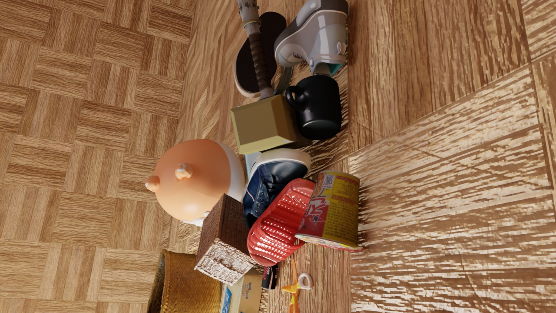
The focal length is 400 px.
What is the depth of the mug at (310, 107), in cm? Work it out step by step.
Opposite edges: (313, 75), (313, 140)
Physical size parallel to the image plane ≈ 11.9 cm
Size in the image = 140 − 75 = 65 px
Distance from the camera = focal length × physical size / size in the image = 400 × 11.9 / 65 = 73.2 cm
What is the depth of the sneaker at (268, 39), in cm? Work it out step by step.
Opposite edges: (268, 11), (248, 97)
Physical size parallel to the image plane ≈ 23.8 cm
Size in the image = √((268 − 248)² + (97 − 11)²) = 88 px
Distance from the camera = focal length × physical size / size in the image = 400 × 23.8 / 88 = 108.2 cm
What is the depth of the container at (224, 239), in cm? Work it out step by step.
Opposite edges: (224, 193), (225, 283)
Physical size parallel to the image plane ≈ 22.2 cm
Size in the image = √((225 − 224)² + (283 − 193)²) = 90 px
Distance from the camera = focal length × physical size / size in the image = 400 × 22.2 / 90 = 98.7 cm
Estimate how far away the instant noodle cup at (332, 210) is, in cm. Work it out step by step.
Opposite edges: (330, 170), (330, 248)
Physical size parallel to the image plane ≈ 12.4 cm
Size in the image = 248 − 170 = 78 px
Distance from the camera = focal length × physical size / size in the image = 400 × 12.4 / 78 = 63.6 cm
